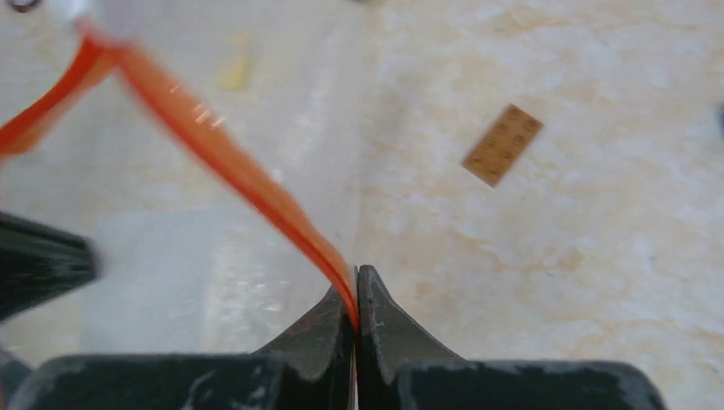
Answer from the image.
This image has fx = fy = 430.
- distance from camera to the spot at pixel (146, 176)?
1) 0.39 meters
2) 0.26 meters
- 1) 0.39 meters
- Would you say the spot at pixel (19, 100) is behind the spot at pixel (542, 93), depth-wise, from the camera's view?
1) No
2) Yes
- 2) Yes
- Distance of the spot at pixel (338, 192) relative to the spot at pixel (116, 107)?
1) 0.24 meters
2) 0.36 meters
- 1) 0.24 meters
